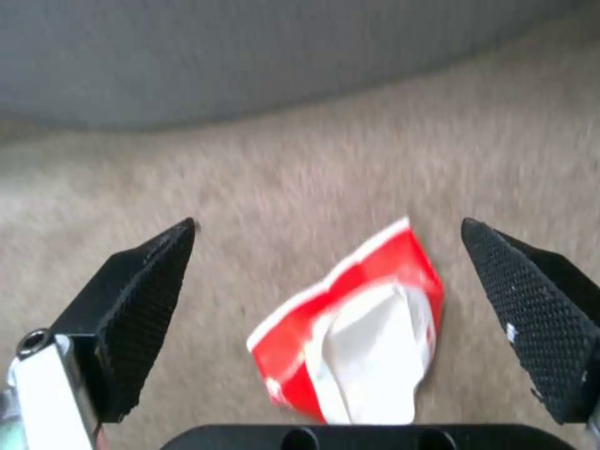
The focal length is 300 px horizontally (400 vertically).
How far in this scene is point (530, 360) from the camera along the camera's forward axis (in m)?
0.09

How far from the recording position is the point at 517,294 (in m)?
0.09

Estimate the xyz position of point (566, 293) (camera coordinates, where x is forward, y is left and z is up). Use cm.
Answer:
(7.7, -6.7, -1.4)

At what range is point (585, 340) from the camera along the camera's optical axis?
2.81 inches

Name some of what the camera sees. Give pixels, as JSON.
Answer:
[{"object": "crushed red-and-white carton", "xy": [356, 344]}]

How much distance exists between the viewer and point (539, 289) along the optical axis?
0.277ft

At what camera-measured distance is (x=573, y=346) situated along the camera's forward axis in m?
0.07

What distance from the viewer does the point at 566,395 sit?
7.6 centimetres

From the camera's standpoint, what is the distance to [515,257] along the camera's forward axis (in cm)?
9.3

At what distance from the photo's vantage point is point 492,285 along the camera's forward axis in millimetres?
104
